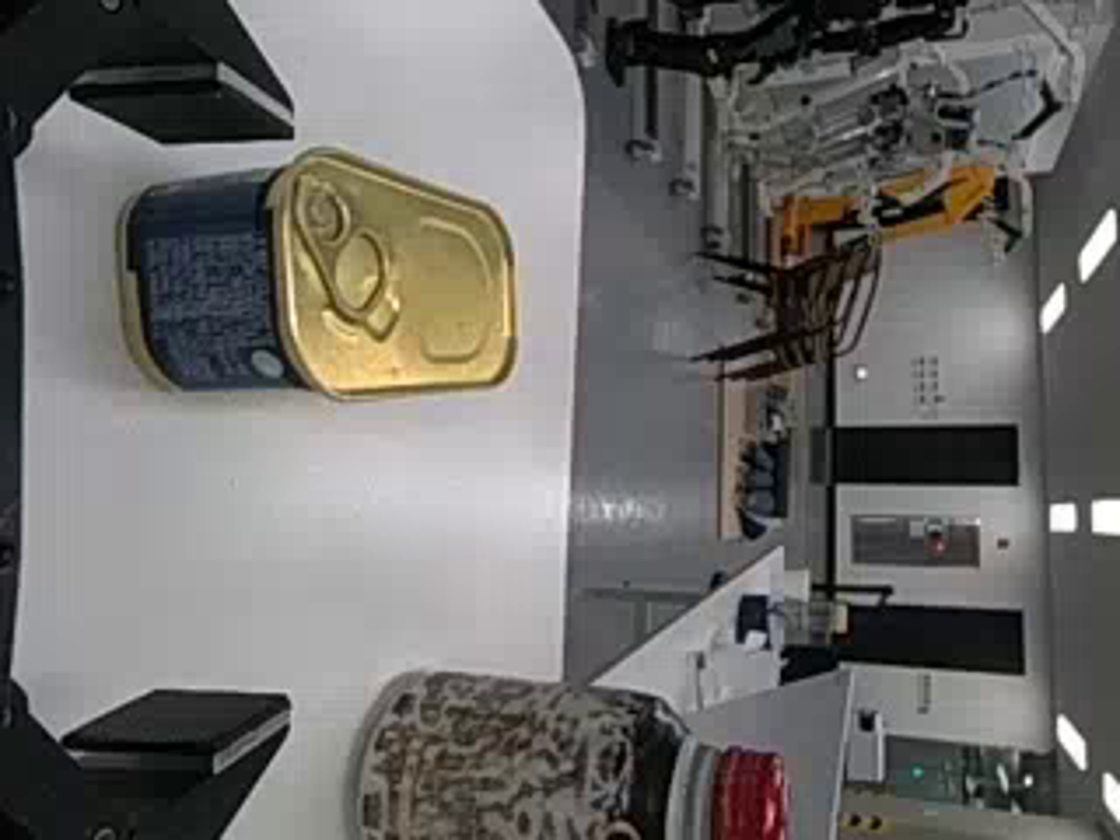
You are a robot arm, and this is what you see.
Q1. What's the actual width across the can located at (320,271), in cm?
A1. roughly 5.1cm

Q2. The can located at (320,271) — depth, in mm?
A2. roughly 164mm

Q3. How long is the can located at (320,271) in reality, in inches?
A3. roughly 4.0in

